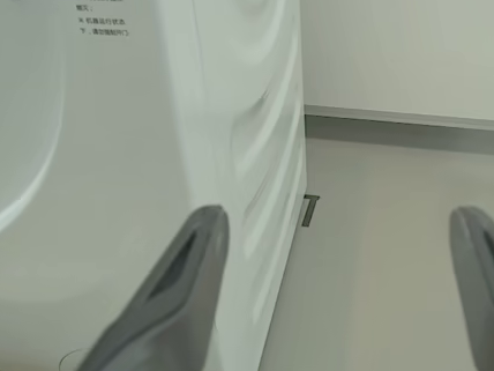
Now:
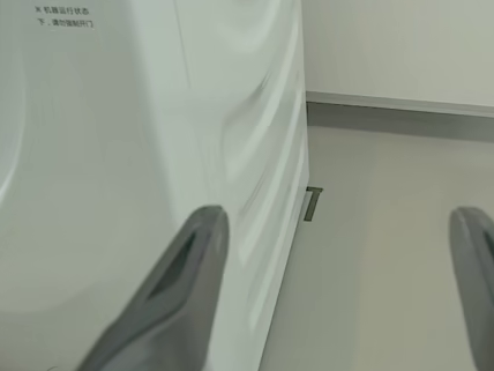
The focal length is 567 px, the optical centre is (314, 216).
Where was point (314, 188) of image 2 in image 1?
[311, 196]
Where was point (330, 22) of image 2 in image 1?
[327, 39]
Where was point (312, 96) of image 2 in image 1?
[309, 109]
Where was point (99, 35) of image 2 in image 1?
[132, 42]
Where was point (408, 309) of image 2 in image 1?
[401, 307]
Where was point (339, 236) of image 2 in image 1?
[336, 240]
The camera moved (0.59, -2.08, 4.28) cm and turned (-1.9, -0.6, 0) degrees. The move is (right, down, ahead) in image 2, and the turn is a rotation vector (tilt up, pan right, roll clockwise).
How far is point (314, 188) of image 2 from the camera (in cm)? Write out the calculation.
In image 1: (311, 196)
Lens distortion: small
Corrected for the turn = (311, 196) rotated by (1.9, 0.6, 0) degrees = (317, 177)
Parallax in y = 177 − 188 = -11 px
Pixels from centre = 177 − 216 = -39 px
Depth = (focal length × move down − pixels from centre × move ahead) ÷ parallax = (567 × (-2.08) − (-39) × 4.28) ÷ (-11) = (-1179.36 − (-166.92)) ÷ (-11) = -1012.44 ÷ (-11) = 92.0 cm
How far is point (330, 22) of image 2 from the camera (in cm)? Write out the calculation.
In image 1: (327, 39)
Lens distortion: small
Corrected for the turn = (327, 39) rotated by (1.9, 0.6, 0) degrees = (333, 18)
Parallax in y = 18 − 22 = -4 px, too small to triangulate
Estimated depth ≈ 88.1 cm
